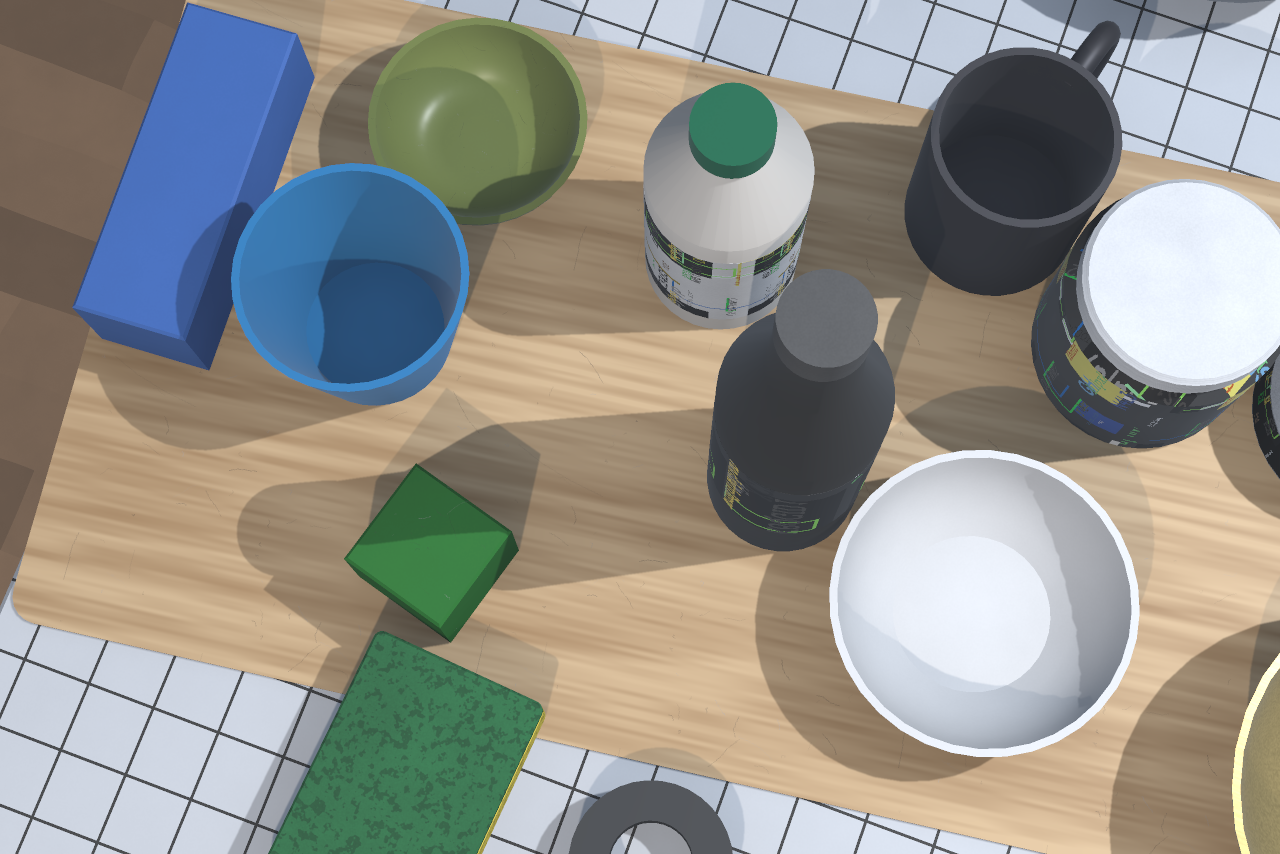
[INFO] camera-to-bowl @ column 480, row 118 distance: 88.5 cm
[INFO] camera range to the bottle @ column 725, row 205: 75.2 cm
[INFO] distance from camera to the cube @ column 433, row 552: 80.4 cm
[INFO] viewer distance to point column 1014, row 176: 87.8 cm
